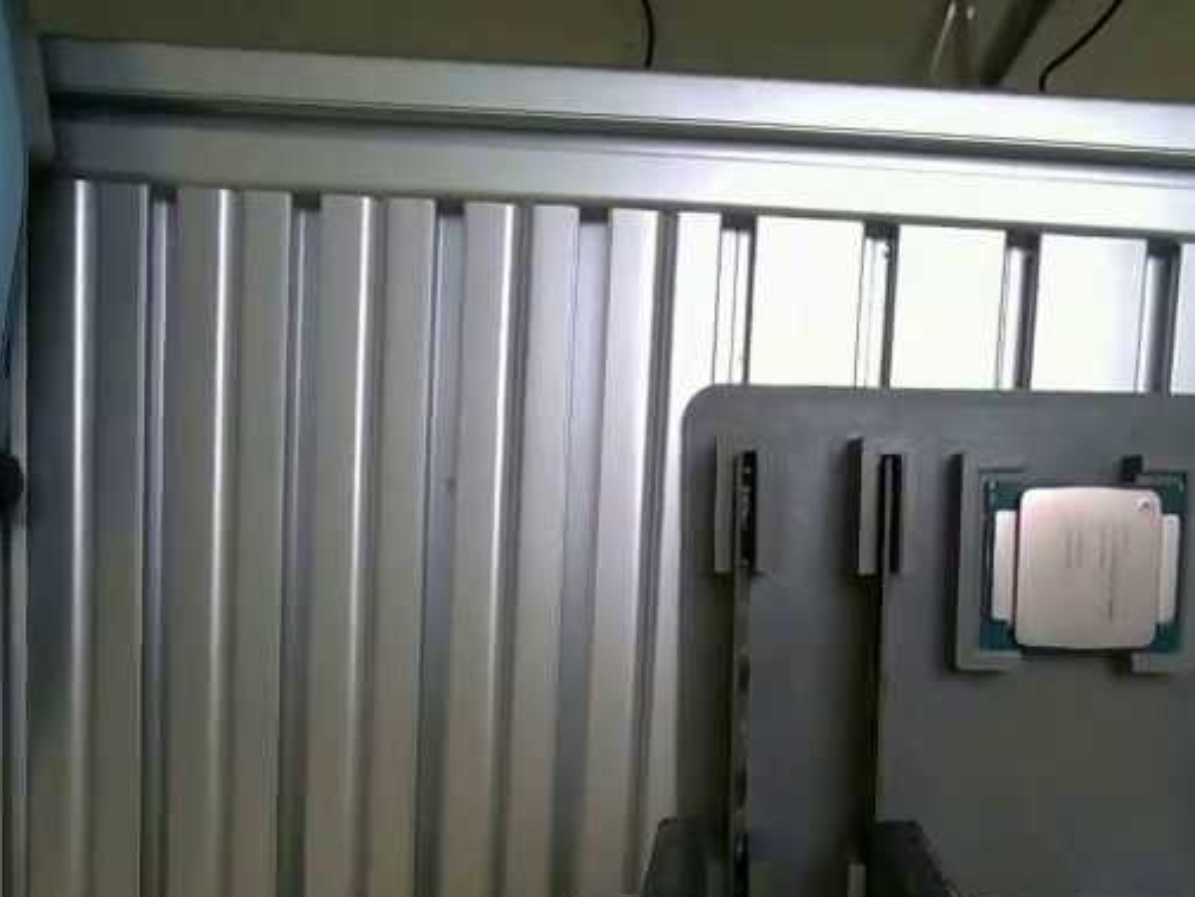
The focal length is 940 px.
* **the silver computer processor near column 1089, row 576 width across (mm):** 39
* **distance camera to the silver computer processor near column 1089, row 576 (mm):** 242
